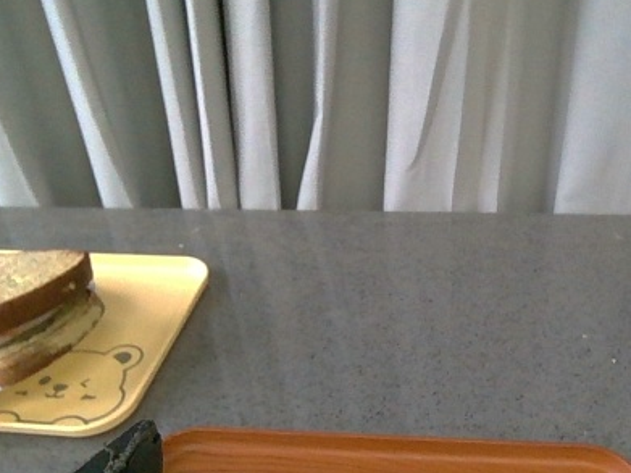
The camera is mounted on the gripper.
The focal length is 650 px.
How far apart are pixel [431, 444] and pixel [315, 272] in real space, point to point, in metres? Somewhere around 0.243 metres.
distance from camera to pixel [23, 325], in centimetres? Approximately 47.9 centimetres.
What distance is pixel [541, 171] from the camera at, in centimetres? I'd estimate 67.1 centimetres.
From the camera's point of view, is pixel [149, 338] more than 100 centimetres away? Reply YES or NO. NO
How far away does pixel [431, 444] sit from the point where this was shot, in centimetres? Maybe 39.6 centimetres.
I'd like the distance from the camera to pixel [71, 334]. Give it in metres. Roughly 0.507 metres.
